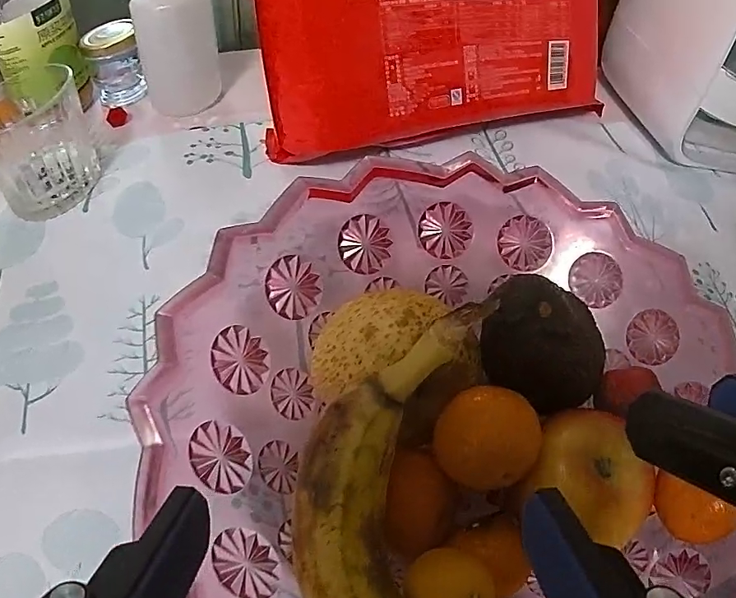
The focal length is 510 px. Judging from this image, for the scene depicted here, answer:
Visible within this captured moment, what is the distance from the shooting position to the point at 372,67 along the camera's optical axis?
0.292 meters

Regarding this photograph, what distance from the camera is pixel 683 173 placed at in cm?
39.1

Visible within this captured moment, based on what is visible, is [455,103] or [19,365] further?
[455,103]

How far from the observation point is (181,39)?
32.0 cm

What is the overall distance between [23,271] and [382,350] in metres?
0.252

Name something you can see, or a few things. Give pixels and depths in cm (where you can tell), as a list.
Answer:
- banana [363,572]: 14.3 cm
- pink bowl [232,268]: 20.8 cm
- glass [39,149]
- apple [598,474]: 17.1 cm
- dark avocado [544,342]: 18.6 cm
- white dispenser [717,21]: 27.5 cm

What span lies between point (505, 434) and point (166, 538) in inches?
4.86

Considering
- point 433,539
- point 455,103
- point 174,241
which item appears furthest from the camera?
point 455,103

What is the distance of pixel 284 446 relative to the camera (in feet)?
0.672

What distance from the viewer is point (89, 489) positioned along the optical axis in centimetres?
20.6

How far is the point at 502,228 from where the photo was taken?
259 millimetres

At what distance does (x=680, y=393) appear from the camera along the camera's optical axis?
0.706ft

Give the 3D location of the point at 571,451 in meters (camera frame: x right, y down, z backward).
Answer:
(0.079, 0.057, -0.177)

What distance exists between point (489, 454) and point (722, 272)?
0.961 feet

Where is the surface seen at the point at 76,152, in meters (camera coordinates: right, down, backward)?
(-0.195, -0.105, -0.293)

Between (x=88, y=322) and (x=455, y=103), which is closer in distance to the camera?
(x=88, y=322)

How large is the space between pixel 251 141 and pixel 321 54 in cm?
9.9

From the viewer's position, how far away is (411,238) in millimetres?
255
